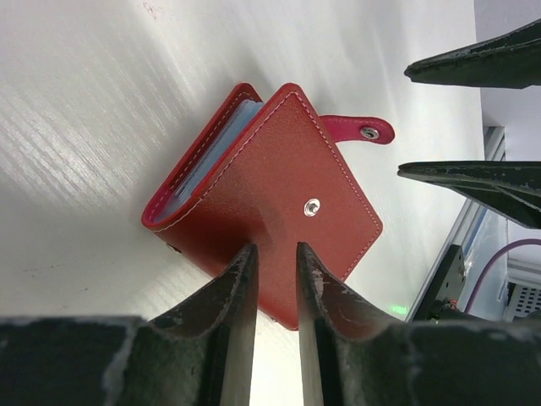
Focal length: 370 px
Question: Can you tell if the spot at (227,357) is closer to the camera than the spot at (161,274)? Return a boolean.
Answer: True

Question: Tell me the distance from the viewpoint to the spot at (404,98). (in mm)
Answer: It's about 270 millimetres away.

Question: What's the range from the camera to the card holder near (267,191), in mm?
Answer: About 145 millimetres from the camera.

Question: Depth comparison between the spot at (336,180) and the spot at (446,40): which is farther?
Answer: I think the spot at (446,40).

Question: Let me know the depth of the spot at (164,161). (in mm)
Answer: Maybe 139 millimetres.

